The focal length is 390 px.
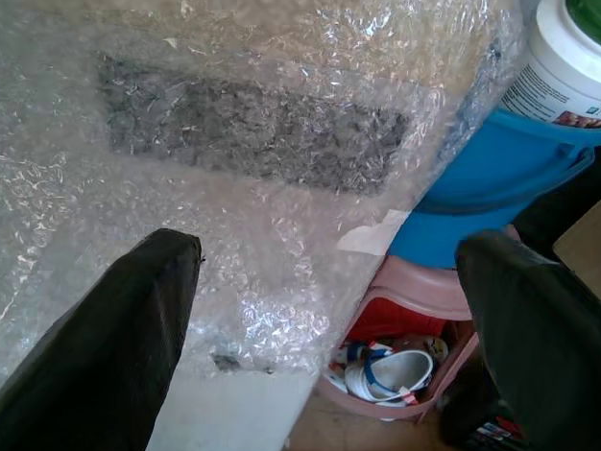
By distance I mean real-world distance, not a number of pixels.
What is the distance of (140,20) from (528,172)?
15.60 inches

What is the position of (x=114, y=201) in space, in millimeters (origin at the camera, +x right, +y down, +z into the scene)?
(-96, -12, 199)

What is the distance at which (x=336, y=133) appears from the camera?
0.578 feet

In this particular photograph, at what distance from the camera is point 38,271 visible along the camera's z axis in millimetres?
217

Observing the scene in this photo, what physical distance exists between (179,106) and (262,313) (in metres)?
0.128

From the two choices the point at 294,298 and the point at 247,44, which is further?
the point at 294,298

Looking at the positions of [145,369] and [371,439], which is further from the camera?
[371,439]

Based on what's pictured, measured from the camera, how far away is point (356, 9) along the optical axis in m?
0.143

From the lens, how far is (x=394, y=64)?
0.512 ft

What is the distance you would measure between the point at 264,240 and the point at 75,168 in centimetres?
10.0

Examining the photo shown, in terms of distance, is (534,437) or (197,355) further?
(197,355)

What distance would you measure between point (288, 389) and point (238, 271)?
213mm

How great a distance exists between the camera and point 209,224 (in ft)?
0.675

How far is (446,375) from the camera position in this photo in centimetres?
78.4

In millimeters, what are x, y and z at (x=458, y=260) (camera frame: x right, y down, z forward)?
(42, 9, 105)

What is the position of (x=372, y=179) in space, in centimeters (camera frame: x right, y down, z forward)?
(3.5, -2.3, 19.3)

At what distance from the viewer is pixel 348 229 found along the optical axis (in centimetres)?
21.2

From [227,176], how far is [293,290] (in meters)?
0.080

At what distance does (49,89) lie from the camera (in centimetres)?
16.3

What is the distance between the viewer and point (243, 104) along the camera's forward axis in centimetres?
16.7

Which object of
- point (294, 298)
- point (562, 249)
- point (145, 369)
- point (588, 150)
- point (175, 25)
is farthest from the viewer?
point (562, 249)

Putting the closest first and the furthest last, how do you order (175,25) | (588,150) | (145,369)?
(145,369)
(175,25)
(588,150)

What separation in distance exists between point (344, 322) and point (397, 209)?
0.086 m
